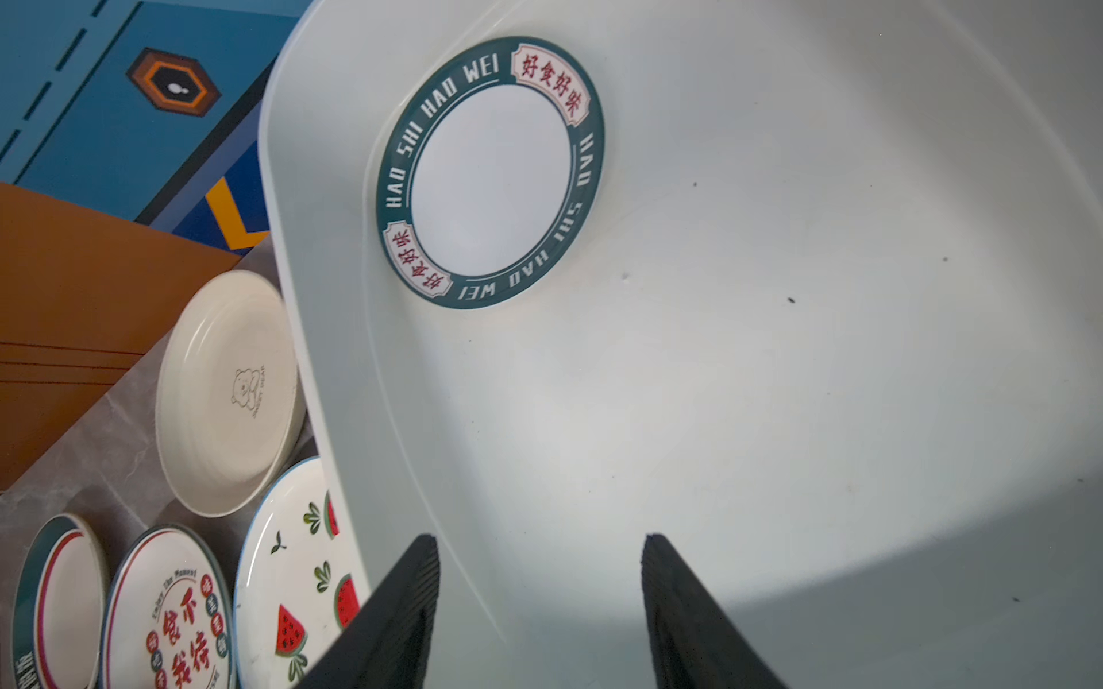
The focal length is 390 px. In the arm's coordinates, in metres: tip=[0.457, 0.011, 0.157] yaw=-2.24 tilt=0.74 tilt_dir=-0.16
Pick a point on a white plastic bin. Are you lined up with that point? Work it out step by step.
White plastic bin: pixel (717, 387)
Spot straight below the gripper: (634, 467)
Offset right in the picture: about 0.045 m
Offset up in the picture: about 0.041 m
Picture right, in the arm's axes = (cos(yaw), sin(yaw)) = (cos(-2.24), sin(-2.24)) = (-0.620, -0.784)
Picture up, in the arm's axes = (-sin(yaw), cos(yaw)) = (0.784, -0.620)
Move = offset right * picture right + offset up * picture up = 0.045 * (-0.620, -0.784) + 0.041 * (0.784, -0.620) = (0.004, -0.061) m
Goal = tip + move = (0.457, 0.011) + (0.004, -0.061) = (0.461, -0.050) m
Length of the move = sqrt(0.004^2 + (-0.061)^2) = 0.061 m
Lined up (within 0.02 m)? 0.061 >= 0.02, so no
